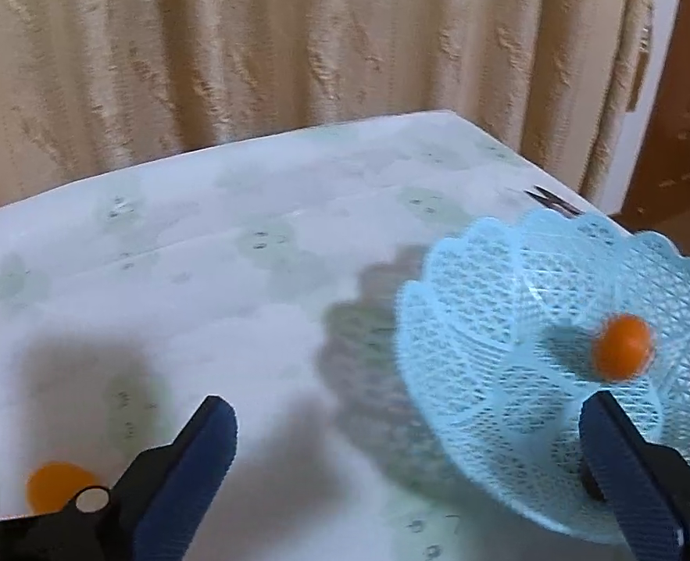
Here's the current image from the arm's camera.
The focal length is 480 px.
[request] How much further from the lens than point 666,241 is point 626,59? Reply in plain English.
[reply] In this image, point 626,59 is behind point 666,241 by roughly 49.5 centimetres.
[request] Estimate the camera's range to point 405,301. Reply in plain English.
[reply] In this image, the depth of point 405,301 is roughly 22.5 centimetres.
[request] is point 257,548 closer than 10 centimetres to the camera
(Y/N)
[reply] N.
[request] Estimate how far from the lens point 537,248 is. Reply in plain English.
[reply] The distance from the camera to point 537,248 is 28.4 centimetres.
[request] Estimate how far from the lens point 59,452 is. Reply in plain English.
[reply] Along the camera's viewing axis, point 59,452 is 22.0 centimetres out.
